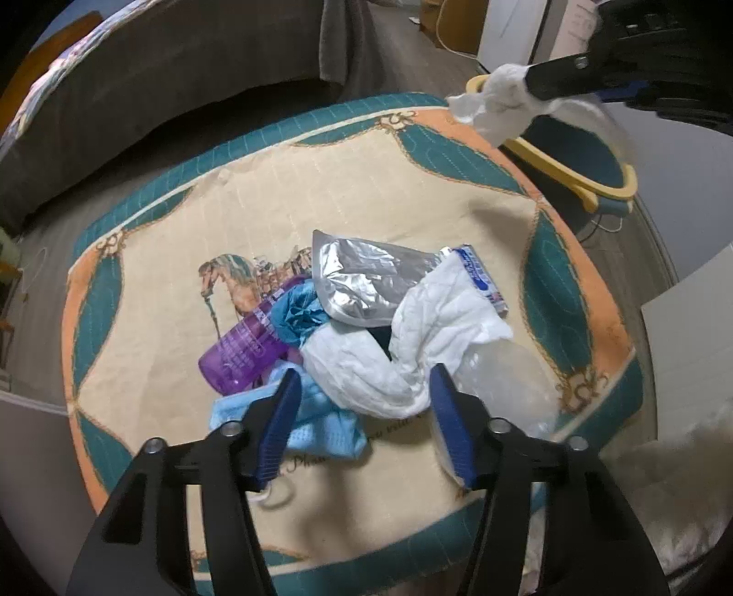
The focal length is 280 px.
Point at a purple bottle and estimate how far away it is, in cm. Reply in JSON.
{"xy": [250, 346], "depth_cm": 14.4}
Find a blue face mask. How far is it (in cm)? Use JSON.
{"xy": [324, 429], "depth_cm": 13.1}
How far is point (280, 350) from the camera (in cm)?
15.2
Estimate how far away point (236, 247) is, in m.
0.202
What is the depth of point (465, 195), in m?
0.213
